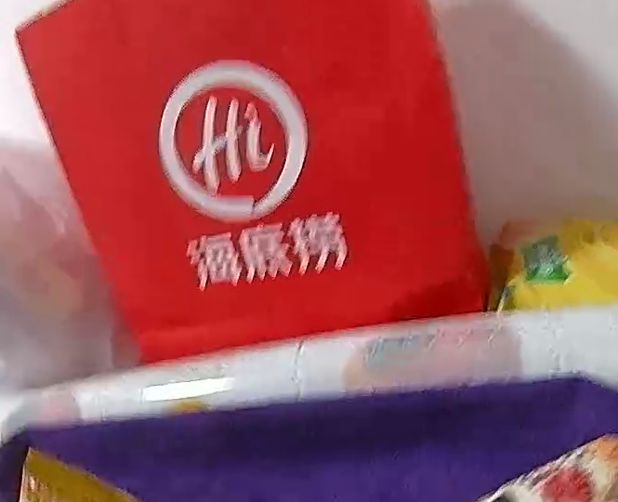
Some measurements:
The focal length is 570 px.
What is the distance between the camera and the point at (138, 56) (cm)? 29 cm
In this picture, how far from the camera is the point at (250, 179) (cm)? 30 cm
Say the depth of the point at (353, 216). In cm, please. 29 cm
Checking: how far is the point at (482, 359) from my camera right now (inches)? 10 in
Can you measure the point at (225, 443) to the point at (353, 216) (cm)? 13 cm
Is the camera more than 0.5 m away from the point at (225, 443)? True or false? false
